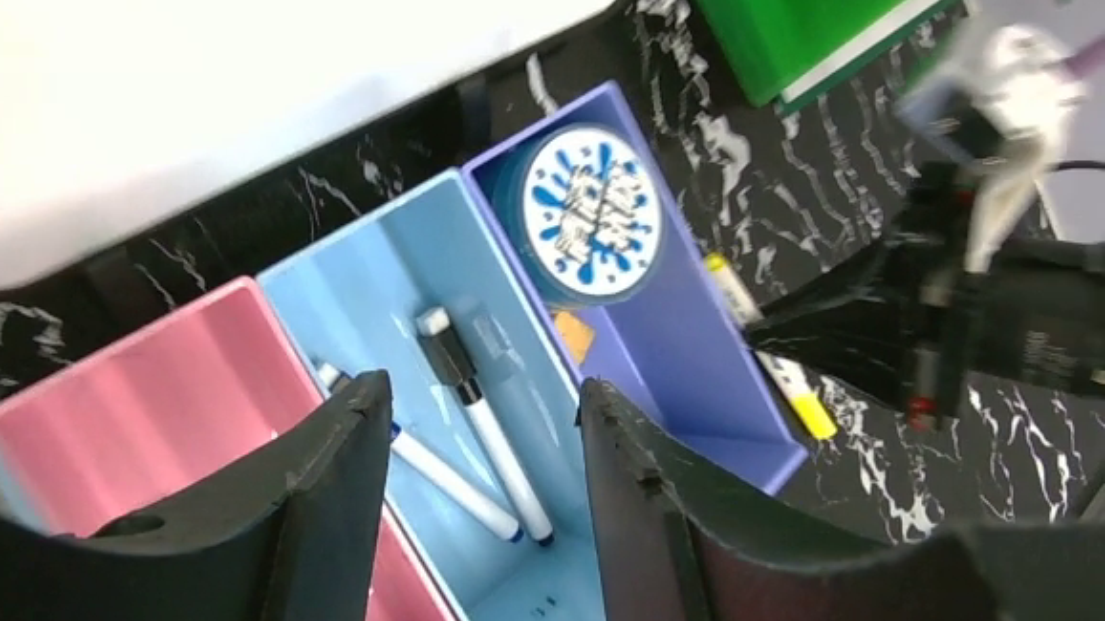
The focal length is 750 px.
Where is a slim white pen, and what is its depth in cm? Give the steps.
Position in the image: (444, 348)
Endpoints: (426, 312), (542, 545)
Size in the image = √((542 − 426)² + (545 − 312)²) = 260 px
Actual size ≈ 11.0 cm
Depth = focal length × actual size / size in the image = 750 × 11.0 / 260 = 31.7 cm
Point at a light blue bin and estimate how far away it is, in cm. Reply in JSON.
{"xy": [350, 295], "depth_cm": 29.0}
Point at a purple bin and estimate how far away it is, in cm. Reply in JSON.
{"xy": [670, 348], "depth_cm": 32.3}
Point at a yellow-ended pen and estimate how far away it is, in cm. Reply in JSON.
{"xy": [788, 377], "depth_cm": 39.1}
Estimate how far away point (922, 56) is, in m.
0.474
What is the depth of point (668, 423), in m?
0.354
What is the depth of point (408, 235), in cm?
28.9
